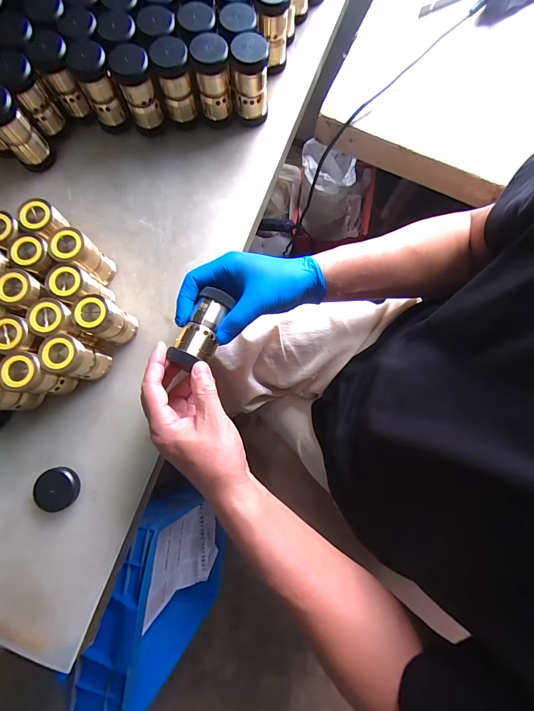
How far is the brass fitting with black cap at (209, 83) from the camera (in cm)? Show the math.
Edges: (207, 32), (215, 123)
Actual span: about 11.2 cm
Apparent span = sqrt((215 - 207)^2 + (123 - 32)^2) = 91 px
Focal length: about 320 px
Depth = focal length * actual span / apparent span = 320 * 11.2 / 91 = 39.4 cm
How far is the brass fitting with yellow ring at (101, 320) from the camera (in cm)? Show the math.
Edges: (75, 305), (135, 336)
Actual span: about 7.5 cm
Apparent span = sqrt((135 - 75)^2 + (336 - 305)^2) = 68 px
Depth = focal length * actual span / apparent span = 320 * 7.5 / 68 = 35.3 cm
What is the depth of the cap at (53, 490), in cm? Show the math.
Edges: (32, 490), (80, 490)
Actual span: about 5.2 cm
Apparent span = 80 - 32 = 48 px
Depth = focal length * actual span / apparent span = 320 * 5.2 / 48 = 34.7 cm
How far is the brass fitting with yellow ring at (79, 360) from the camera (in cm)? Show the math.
Edges: (39, 348), (111, 366)
Actual span: about 8.2 cm
Apparent span = sqrt((111 - 39)^2 + (366 - 348)^2) = 74 px
Depth = focal length * actual span / apparent span = 320 * 8.2 / 74 = 35.5 cm
